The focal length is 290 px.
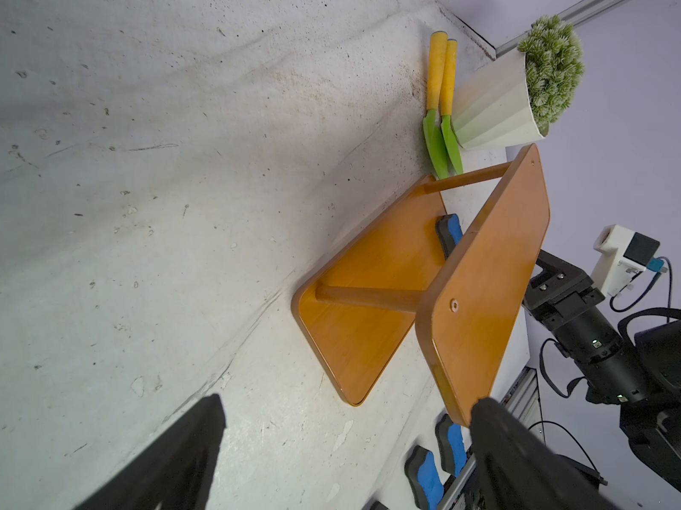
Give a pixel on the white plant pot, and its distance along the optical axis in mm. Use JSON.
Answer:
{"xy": [493, 110], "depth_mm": 428}

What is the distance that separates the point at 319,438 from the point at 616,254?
0.378 metres

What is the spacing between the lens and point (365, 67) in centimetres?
35.3

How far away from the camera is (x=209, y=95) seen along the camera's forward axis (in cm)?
22.9

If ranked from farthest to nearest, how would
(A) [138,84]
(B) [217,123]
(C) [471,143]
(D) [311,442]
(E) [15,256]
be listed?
(C) [471,143]
(D) [311,442]
(B) [217,123]
(A) [138,84]
(E) [15,256]

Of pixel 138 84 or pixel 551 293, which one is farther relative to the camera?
pixel 551 293

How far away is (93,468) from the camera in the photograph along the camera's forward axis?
17.5 centimetres

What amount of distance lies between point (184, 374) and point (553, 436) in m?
0.885

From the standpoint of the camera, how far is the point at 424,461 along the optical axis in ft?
1.167

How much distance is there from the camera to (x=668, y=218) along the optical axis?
0.505 m

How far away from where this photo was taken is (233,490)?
0.226 metres

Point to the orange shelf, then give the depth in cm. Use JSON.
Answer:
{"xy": [489, 282], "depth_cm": 21.2}

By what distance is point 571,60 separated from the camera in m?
0.382

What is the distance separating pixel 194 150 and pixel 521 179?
0.941 ft

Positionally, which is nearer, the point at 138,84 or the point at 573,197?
the point at 138,84

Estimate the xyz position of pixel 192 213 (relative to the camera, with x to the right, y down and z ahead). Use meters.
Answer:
(-0.109, -0.029, 0.217)

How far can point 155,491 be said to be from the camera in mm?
65

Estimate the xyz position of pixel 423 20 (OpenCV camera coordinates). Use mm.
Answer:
(133, -353, 450)

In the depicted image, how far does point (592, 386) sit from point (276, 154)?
1.431 feet
